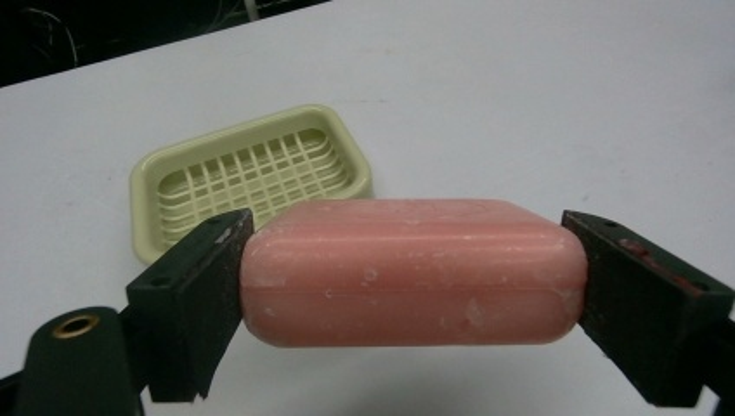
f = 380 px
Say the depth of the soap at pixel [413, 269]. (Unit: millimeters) 74 millimeters
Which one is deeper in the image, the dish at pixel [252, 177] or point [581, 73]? Point [581, 73]
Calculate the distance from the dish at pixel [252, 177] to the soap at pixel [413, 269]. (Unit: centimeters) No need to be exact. 17 centimeters
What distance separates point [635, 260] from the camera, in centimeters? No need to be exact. 7 centimeters
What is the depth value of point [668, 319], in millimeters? 62 millimeters
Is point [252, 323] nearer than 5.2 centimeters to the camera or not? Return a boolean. False
